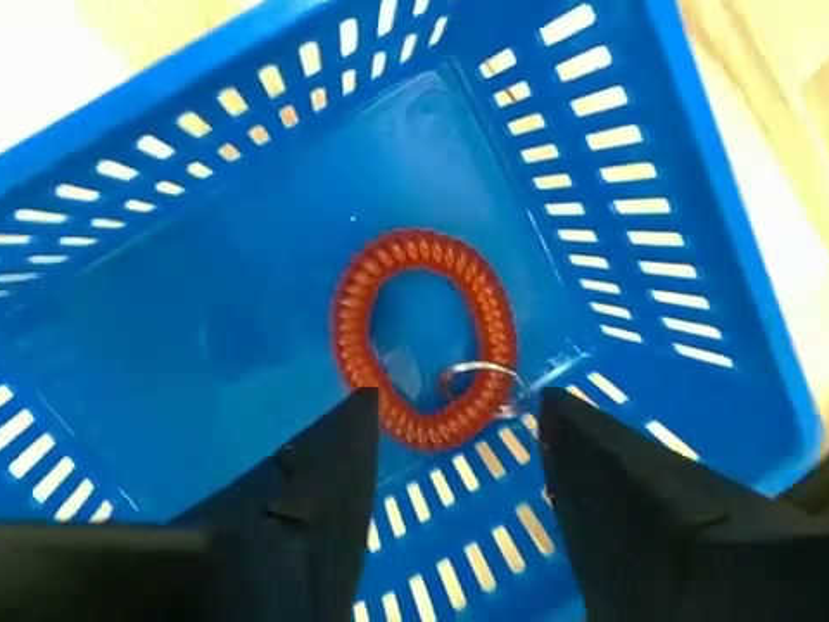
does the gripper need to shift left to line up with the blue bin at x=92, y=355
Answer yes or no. Yes.
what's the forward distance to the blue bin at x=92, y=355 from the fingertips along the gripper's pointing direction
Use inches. 1.0 inches in the pointing direction.
